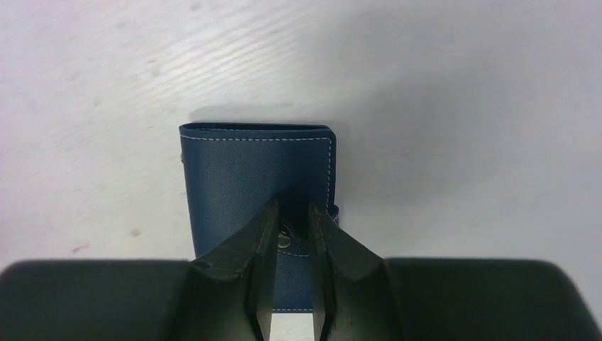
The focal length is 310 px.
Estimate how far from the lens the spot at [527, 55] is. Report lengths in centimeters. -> It's 13.6 centimeters away.
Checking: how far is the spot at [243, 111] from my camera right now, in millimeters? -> Maybe 154 millimeters.
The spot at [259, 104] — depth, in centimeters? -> About 15.2 centimeters from the camera.
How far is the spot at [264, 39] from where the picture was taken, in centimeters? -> Close to 14.1 centimeters.
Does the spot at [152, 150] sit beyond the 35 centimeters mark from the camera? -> no
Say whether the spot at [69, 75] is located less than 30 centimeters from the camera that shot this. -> yes
